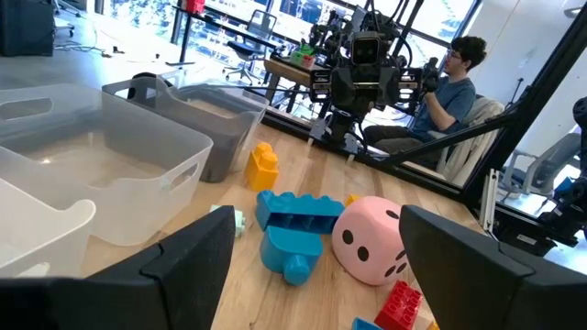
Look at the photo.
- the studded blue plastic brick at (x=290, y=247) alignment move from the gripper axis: 1.6 cm to the left and 13.2 cm down
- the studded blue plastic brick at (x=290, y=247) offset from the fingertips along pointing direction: 17.2 cm
